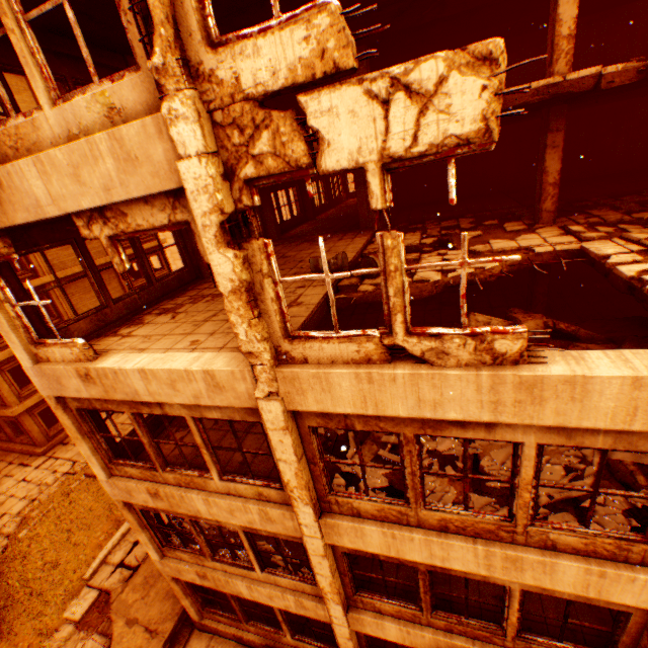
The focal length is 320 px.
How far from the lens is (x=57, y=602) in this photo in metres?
11.4

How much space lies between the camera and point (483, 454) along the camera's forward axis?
581 centimetres

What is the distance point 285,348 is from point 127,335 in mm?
4379

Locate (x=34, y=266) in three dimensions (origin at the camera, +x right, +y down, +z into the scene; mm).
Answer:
(-17732, -3509, 19875)

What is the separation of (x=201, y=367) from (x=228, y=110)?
3.22m

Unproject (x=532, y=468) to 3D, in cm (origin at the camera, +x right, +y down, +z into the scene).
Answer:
(252, 175, 393)

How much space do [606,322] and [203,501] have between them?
395 inches

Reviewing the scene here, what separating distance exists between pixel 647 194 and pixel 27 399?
2986cm

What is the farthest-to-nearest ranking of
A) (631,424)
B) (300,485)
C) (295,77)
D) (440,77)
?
(300,485)
(631,424)
(295,77)
(440,77)

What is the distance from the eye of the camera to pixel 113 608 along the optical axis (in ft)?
33.9

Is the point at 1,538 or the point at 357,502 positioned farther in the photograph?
the point at 1,538

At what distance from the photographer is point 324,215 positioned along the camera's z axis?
20.0m

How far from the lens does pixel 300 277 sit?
150 inches

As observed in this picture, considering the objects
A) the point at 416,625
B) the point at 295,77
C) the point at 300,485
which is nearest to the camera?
the point at 295,77

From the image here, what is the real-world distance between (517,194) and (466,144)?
1337 centimetres

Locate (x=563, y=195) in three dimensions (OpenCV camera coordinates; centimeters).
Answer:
(850, -455, 1151)

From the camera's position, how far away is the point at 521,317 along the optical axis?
7652 millimetres

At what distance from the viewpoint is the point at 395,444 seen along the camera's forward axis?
6375 mm

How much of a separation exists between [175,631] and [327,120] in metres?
13.7

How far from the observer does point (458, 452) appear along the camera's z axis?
595 cm

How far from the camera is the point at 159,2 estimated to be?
2689 millimetres

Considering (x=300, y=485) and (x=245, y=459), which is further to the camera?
(x=245, y=459)

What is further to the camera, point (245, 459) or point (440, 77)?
point (245, 459)
